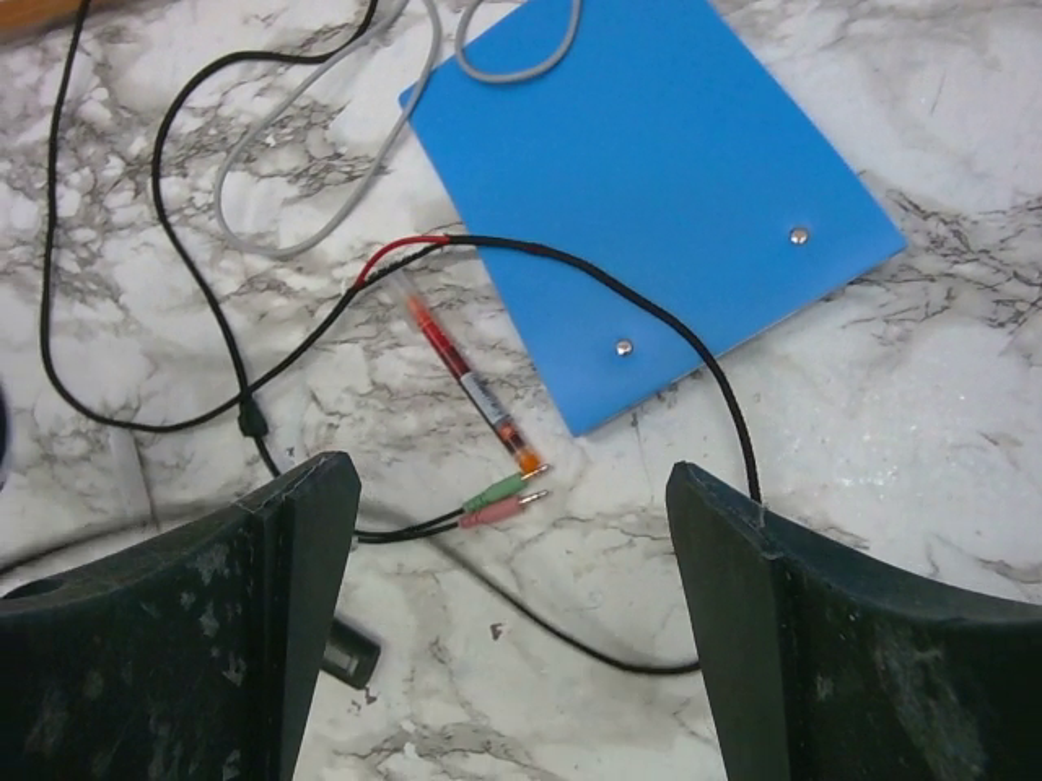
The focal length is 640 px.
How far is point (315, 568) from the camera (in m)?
0.134
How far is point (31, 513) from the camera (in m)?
0.418
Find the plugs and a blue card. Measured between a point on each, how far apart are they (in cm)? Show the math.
Plugs: pixel (497, 505), depth ~ 31.2 cm
Blue card: pixel (652, 181), depth ~ 30.1 cm
Offset across the image ~ 17.1 cm
Depth offset = 31.2 - 30.1 = 1.1 cm
Distance = sqrt(offset across the image**2 + depth offset**2) = sqrt(17.1**2 + 1.1**2) = 17.1 cm
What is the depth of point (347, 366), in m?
0.357
